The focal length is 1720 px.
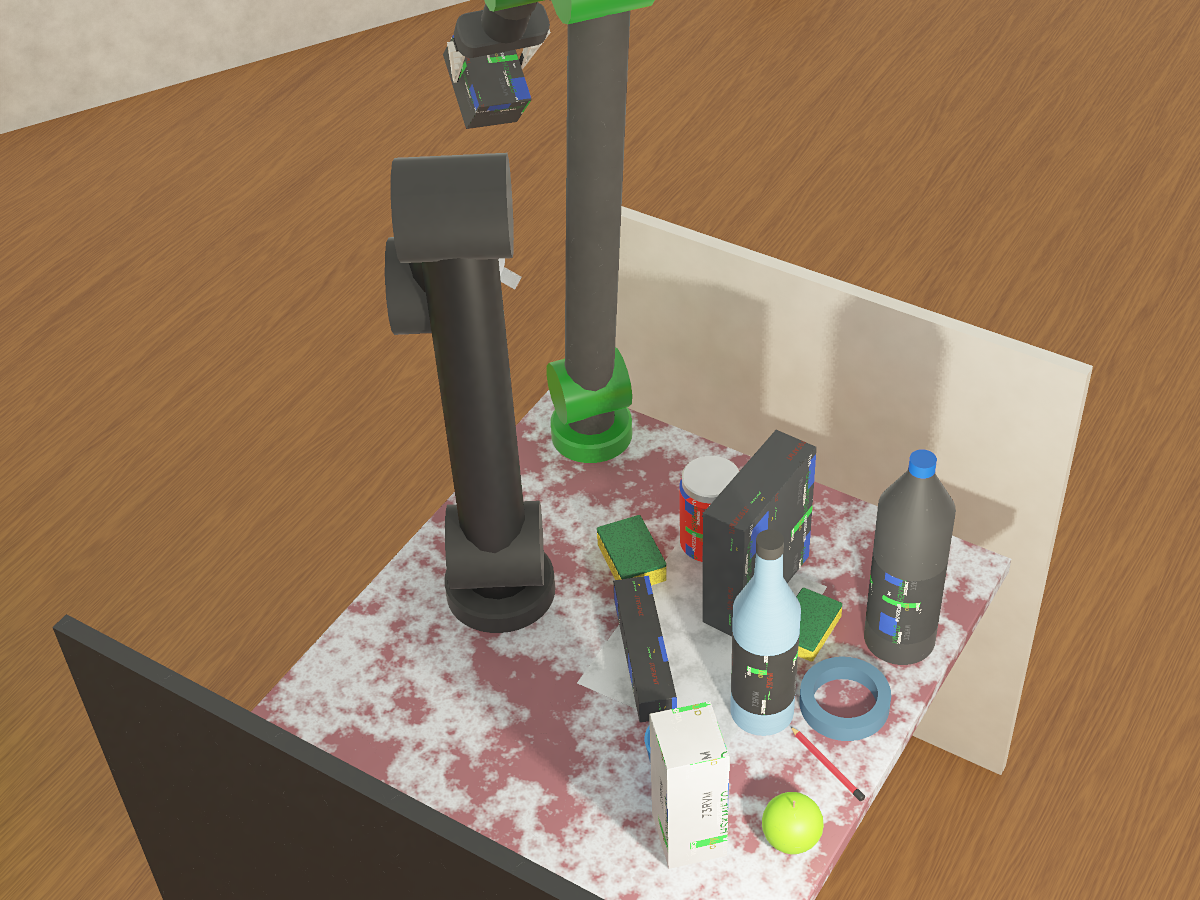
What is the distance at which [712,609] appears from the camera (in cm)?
212.8

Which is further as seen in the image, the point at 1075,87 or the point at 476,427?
the point at 1075,87

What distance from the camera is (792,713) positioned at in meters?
2.037

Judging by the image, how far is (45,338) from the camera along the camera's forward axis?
143.50 inches

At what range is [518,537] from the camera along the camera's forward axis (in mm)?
2091

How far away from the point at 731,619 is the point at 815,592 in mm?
117

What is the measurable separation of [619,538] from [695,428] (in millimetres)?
464

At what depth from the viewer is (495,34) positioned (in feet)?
7.375

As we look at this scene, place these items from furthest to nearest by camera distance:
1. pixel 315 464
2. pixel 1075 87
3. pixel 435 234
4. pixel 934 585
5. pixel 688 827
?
pixel 1075 87 > pixel 315 464 > pixel 934 585 > pixel 688 827 > pixel 435 234

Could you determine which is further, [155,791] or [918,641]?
[918,641]

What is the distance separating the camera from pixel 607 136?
75.93 inches

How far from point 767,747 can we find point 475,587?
408 mm

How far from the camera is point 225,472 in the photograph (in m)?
3.335

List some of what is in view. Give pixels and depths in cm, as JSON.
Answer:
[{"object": "box", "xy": [490, 89], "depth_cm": 238.1}]

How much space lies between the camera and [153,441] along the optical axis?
134.06 inches

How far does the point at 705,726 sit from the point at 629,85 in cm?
272.2

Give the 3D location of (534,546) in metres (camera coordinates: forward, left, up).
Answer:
(2.090, 0.080, -0.117)

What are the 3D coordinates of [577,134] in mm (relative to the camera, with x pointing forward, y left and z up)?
(1932, 25, 355)
